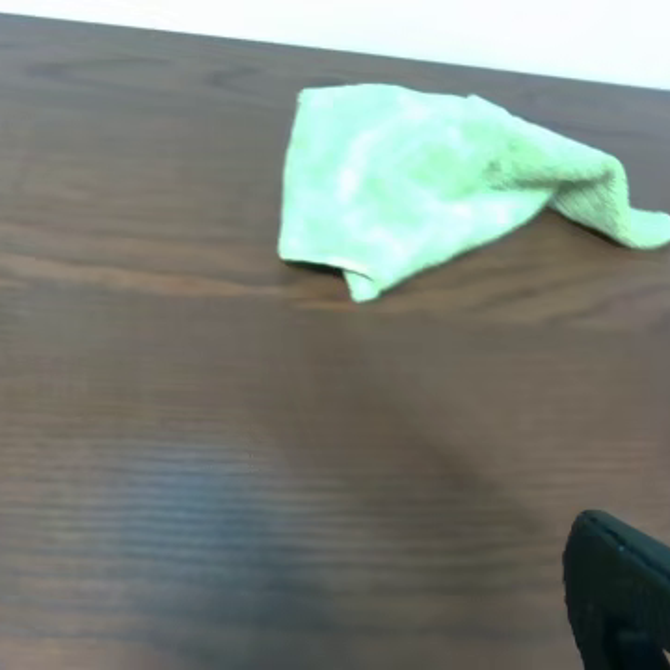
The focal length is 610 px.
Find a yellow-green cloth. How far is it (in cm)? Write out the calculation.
Location: (442, 177)
Endpoints: (281, 193), (628, 193)
Apparent size = 628 − 281 = 347 px
Physical size ≈ 21.0 cm
Depth = focal length × physical size ÷ apparent size = 610 × 21.0 ÷ 347 = 36.9 cm
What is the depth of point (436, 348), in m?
0.312
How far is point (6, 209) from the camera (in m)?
0.349
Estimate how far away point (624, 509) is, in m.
0.260
